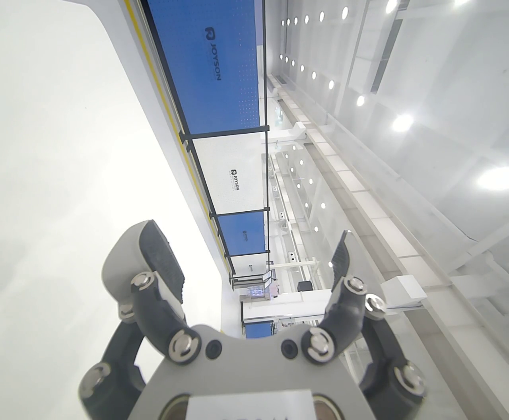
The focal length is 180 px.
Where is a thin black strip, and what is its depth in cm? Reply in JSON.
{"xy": [260, 129], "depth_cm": 208.6}
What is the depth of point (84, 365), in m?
0.202
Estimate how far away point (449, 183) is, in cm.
286.7
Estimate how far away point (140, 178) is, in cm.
34.7
